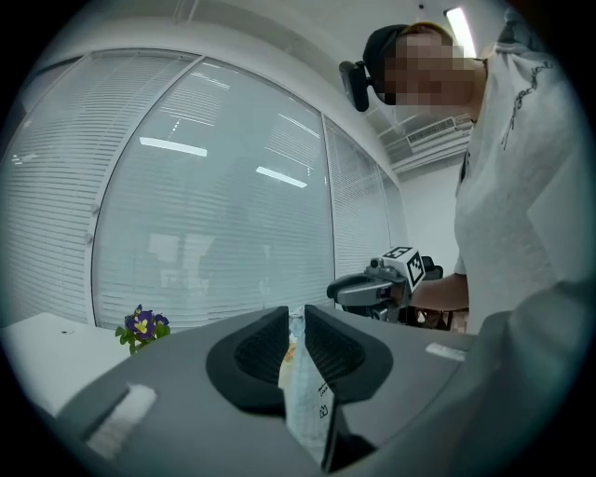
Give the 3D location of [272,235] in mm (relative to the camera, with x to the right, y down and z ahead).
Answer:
(-114, -9, 616)

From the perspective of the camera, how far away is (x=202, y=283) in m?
0.42

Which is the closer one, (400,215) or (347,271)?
(347,271)

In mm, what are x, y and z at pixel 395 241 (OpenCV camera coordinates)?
(1243, 57, 1588)

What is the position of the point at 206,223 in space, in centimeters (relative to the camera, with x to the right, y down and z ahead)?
(-33.4, -5.2, 45.8)

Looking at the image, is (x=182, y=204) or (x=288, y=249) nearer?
(x=182, y=204)

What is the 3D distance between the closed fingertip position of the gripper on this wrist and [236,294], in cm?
47.9

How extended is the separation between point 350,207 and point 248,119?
894 mm

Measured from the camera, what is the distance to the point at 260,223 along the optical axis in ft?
1.93

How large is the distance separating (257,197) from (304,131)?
662mm

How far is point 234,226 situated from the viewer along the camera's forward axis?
52.1 cm

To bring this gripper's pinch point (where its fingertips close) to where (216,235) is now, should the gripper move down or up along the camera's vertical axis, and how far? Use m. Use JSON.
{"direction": "up", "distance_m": 0.061}

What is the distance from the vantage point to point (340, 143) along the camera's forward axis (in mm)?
1145

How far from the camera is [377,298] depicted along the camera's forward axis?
0.20 m

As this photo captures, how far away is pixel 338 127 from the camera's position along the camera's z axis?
3.917 feet

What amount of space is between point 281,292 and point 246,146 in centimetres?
70.4

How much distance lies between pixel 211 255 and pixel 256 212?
0.823 ft

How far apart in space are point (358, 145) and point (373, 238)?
110.9cm

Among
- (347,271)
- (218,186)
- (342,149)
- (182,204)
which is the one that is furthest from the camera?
(342,149)

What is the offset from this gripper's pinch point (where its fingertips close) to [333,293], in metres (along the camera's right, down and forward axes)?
(0.057, 0.050, 0.131)

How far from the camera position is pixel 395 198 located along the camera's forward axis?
1.91 m

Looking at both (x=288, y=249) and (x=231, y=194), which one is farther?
(x=288, y=249)

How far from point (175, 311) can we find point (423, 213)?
3114mm

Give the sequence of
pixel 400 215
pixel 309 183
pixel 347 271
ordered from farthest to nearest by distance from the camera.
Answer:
pixel 400 215, pixel 347 271, pixel 309 183

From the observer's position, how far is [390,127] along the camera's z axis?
1813mm

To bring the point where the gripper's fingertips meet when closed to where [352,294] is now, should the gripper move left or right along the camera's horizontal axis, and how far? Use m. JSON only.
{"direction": "right", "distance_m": 0.078}

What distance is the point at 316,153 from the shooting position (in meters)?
0.89
